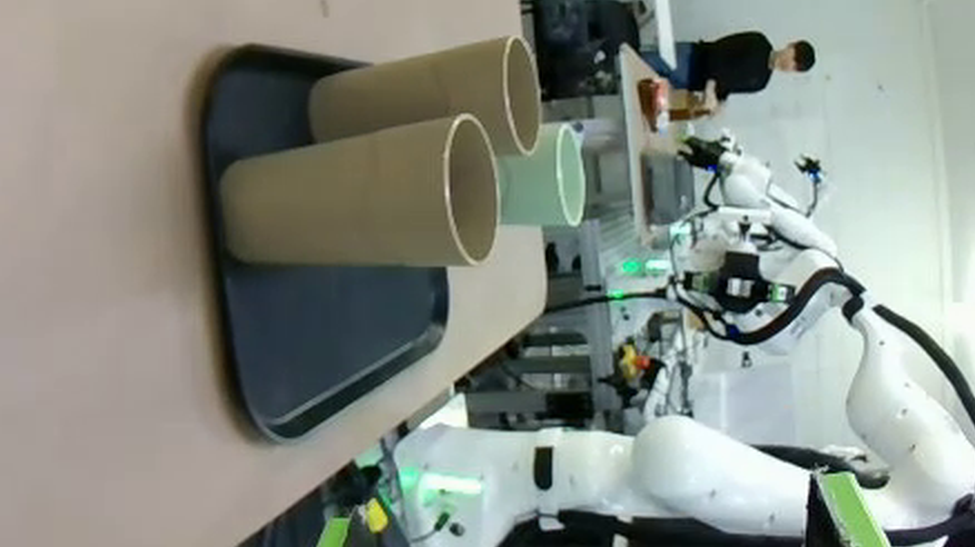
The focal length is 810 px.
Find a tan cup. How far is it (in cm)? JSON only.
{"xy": [397, 196], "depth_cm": 42.6}
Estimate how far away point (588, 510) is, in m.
0.990
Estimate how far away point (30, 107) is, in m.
0.330
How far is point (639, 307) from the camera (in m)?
2.548
